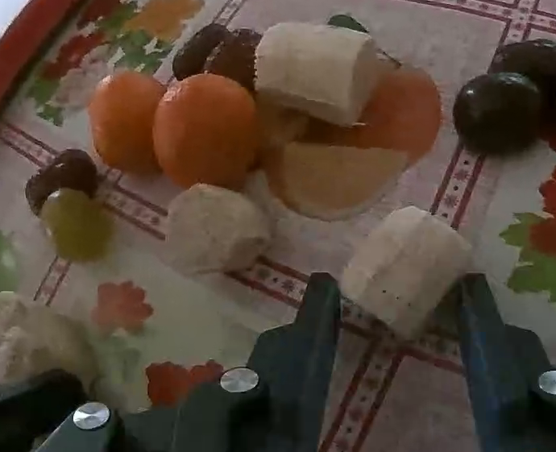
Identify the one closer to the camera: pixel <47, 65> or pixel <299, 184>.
Should be pixel <299, 184>.
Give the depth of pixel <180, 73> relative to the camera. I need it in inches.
About 7.2 inches.
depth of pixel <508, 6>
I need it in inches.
About 6.2 inches from the camera.
